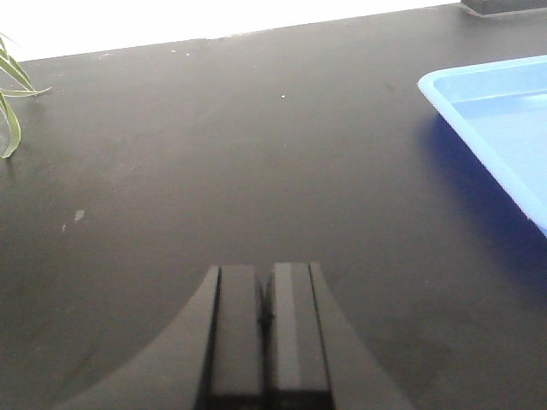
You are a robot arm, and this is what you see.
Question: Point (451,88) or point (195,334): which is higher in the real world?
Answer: It's point (195,334).

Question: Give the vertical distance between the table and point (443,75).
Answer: Its height is 3.2 centimetres.

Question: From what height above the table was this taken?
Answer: The camera is at 21.6 centimetres.

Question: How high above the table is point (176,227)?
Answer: Its height is 0.0 centimetres.

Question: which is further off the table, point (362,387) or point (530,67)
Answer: It's point (362,387).

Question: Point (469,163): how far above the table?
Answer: Its height is 0.0 centimetres.

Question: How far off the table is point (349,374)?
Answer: It's 14.8 centimetres up.

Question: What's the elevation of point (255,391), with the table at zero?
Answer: It's 14.7 centimetres up.

